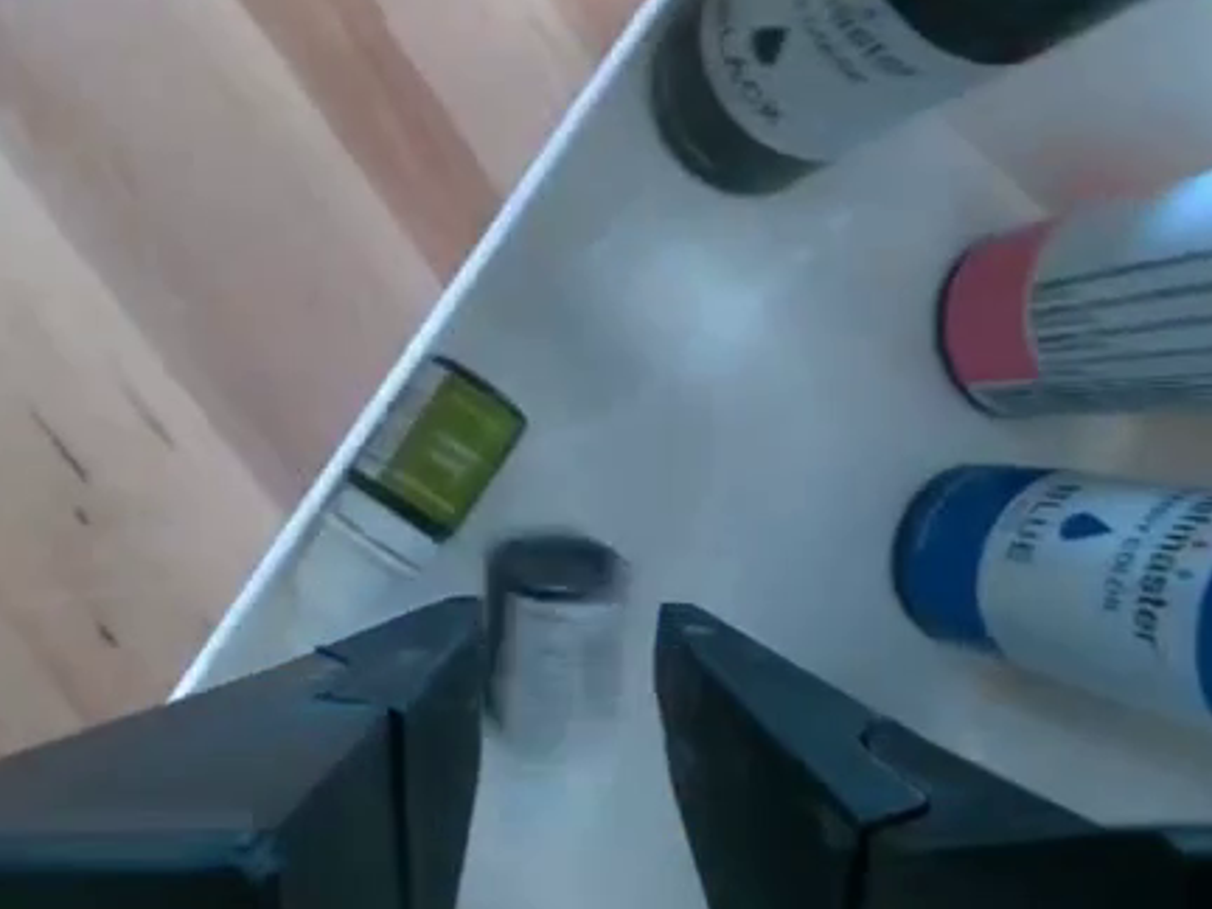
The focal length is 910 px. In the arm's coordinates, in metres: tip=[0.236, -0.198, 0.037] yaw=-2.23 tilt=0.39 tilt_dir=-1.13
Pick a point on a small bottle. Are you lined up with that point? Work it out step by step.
Small bottle: pixel (556, 627)
Spot straight below the gripper: (525, 600)
Gap right in the picture ≈ 0.004 m
Gap up in the picture ≈ -0.004 m
Picture right, in the arm's axes = (cos(yaw), sin(yaw)) = (cos(-2.23), sin(-2.23)) = (-0.612, -0.790)
Picture up, in the arm's axes = (-sin(yaw), cos(yaw)) = (0.790, -0.612)
Move = gap right × picture right + gap up × picture up = 0.004 × (-0.612, -0.790) + (-0.004) × (0.790, -0.612) = (-0.006, -0.001) m
Target = tip + move = (0.236, -0.198) + (-0.006, -0.001) = (0.230, -0.199) m
Length of the move = √((-0.006)² + (-0.001)²) = 0.006 m
Lined up (within 0.02 m)? 0.006 < 0.02, so yes
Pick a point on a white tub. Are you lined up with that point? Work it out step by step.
White tub: pixel (758, 310)
Spot straight below the gripper: (525, 600)
Gap right in the picture ≈ 0.045 m
Gap up in the picture ≈ 0.049 m
Picture right, in the arm's axes = (cos(yaw), sin(yaw)) = (cos(-2.23), sin(-2.23)) = (-0.612, -0.790)
Picture up, in the arm's axes = (-sin(yaw), cos(yaw)) = (0.790, -0.612)
Move = gap right × picture right + gap up × picture up = 0.045 × (-0.612, -0.790) + 0.049 × (0.790, -0.612) = (0.011, -0.066) m
Target = tip + move = (0.236, -0.198) + (0.011, -0.066) = (0.247, -0.264) m
Length of the move = √(0.011² + (-0.066)²) = 0.067 m
Lined up (within 0.02 m)? 0.067 ≥ 0.02, so no
